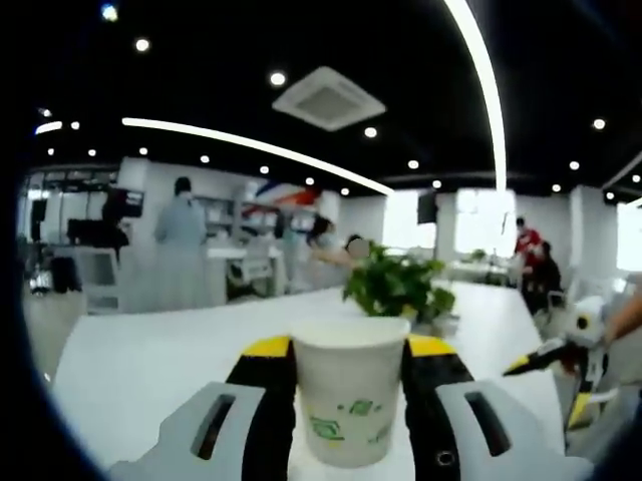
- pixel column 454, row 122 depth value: 244.7 cm
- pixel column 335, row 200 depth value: 671.4 cm
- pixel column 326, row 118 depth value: 222.8 cm
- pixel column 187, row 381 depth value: 30.6 cm
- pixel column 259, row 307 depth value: 87.1 cm
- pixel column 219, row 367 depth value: 39.9 cm
